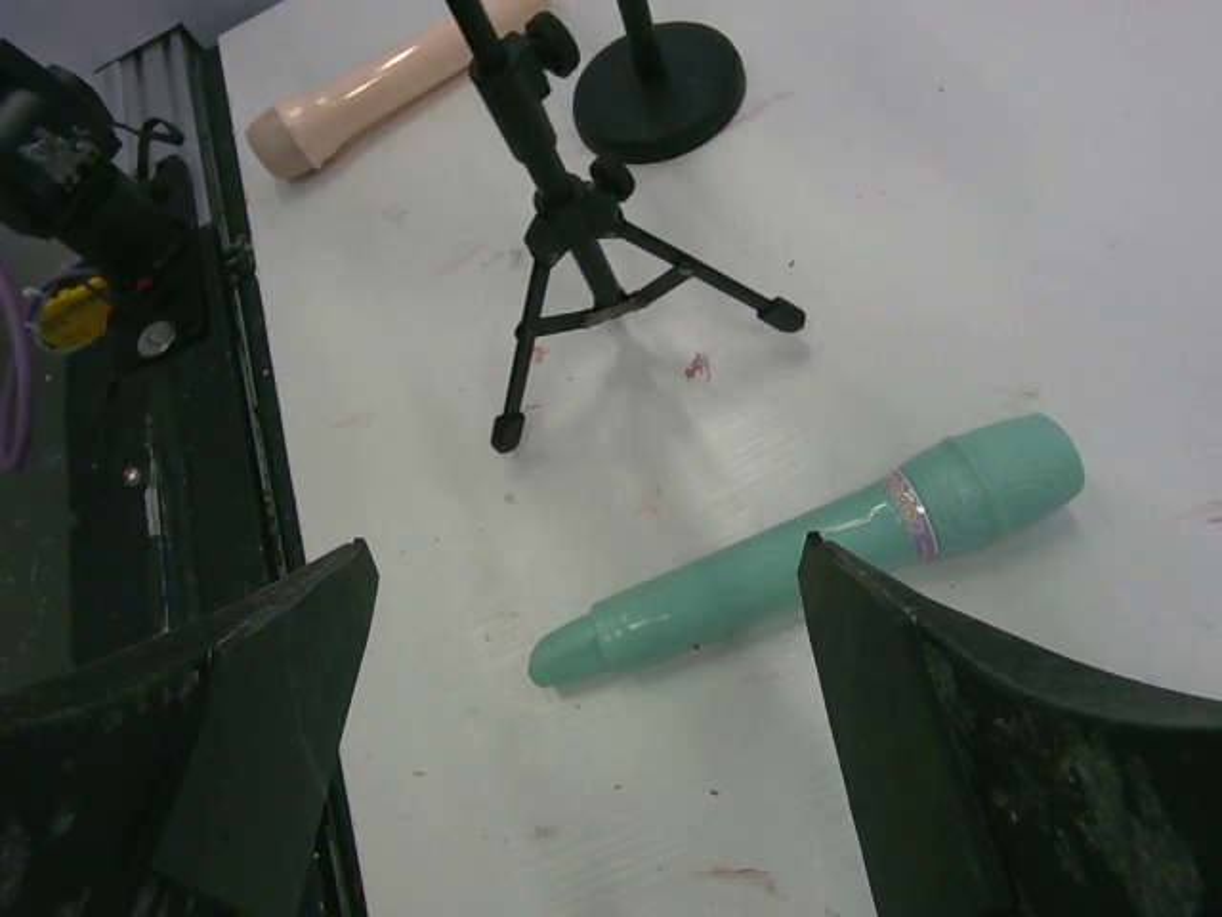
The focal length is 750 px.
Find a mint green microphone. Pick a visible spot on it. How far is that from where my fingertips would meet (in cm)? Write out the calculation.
Where the fingertips would meet: at (585, 562), depth ≈ 14.9 cm
Mint green microphone: at (995, 478), depth ≈ 28.2 cm
Forward = object depth - fingertip depth = 28.2 - 14.9 = 13.3 cm
Right of the fingertips ≈ 15.0 cm
Down from the fingertips ≈ -1.4 cm
Total distance = √(forward² + right² + down²) = √(13.3² + 15.0² + (-1.4)²) = 20.1 cm
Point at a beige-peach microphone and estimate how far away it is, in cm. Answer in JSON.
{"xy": [302, 128], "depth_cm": 50.7}
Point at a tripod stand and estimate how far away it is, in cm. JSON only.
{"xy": [579, 214], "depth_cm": 30.7}
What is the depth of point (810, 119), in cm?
43.8
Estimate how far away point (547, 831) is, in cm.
31.2
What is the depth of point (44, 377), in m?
0.52
